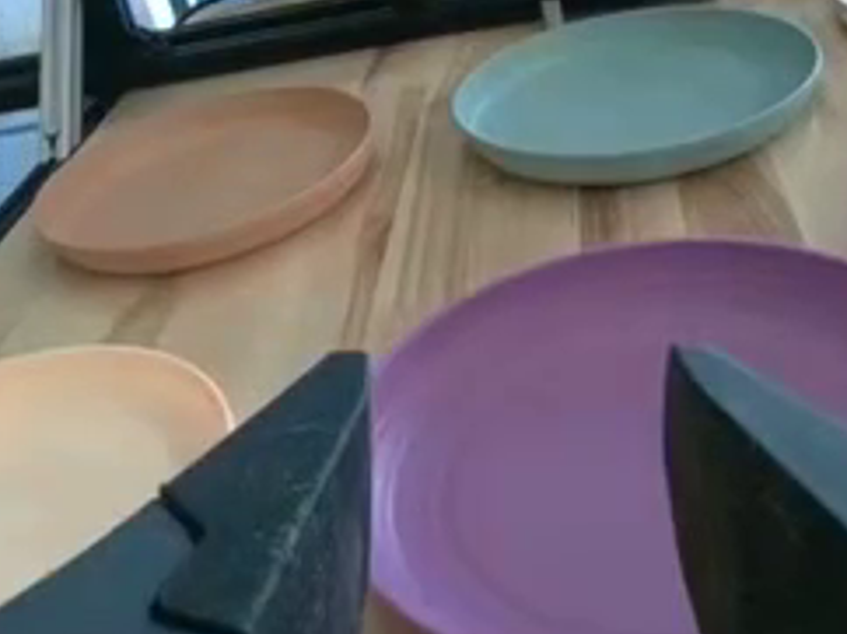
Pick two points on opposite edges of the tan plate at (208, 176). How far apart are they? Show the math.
Actual size ≈ 18.7 cm
Edges: (36, 229), (369, 134)
Size in pixels = √((369 − 36)² + (229 − 134)²) = 346 px
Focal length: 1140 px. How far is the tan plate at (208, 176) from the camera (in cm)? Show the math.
Depth = focal length × actual size ÷ size in pixels = 1140 × 18.7 ÷ 346 = 61.6 cm
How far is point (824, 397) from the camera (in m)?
0.358
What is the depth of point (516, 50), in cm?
65.3
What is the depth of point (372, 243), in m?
0.530
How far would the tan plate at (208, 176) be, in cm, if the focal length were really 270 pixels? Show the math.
Depth = focal length × actual size ÷ size in pixels = 270 × 18.7 ÷ 346 = 14.6 cm
